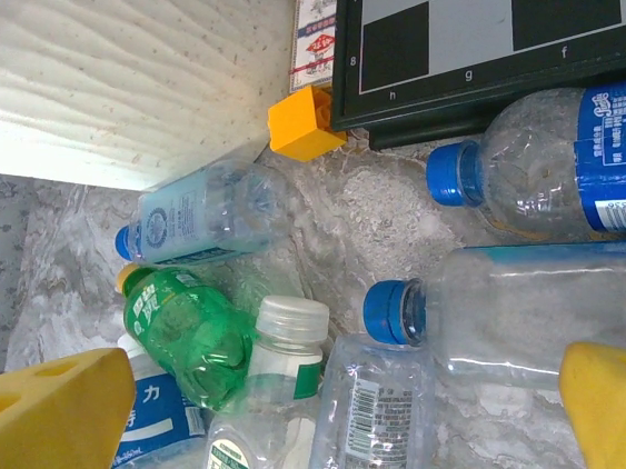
Query: What left/right and up/down correction puts the blue-labelled bottle near 608,157 dead ahead of the jaws?
Result: That's 0.086 m to the right and 0.025 m up.
Query: Checking alignment with the green bottle near 186,336: does the arm go left or right?
Result: left
Query: how do i move the hand so it points straight at the small yellow cube, left/right and up/down
Result: Just 0.025 m to the left and 0.002 m up.
Query: Gripper fingertips — closer to the blue cap or the white-capped bottle near 279,342?
Result: I'd say the blue cap.
Query: Give the along-axis distance from the fingertip plane to the green bottle near 186,336.
Result: Approximately 0.137 m.
Query: For alignment with the red-white box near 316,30, is a left correction of the hand required?
Result: yep
Query: Report the red-white box's offset above or below the gripper's aim line in the end effector's frame.
Result: Approximately 0.052 m up.
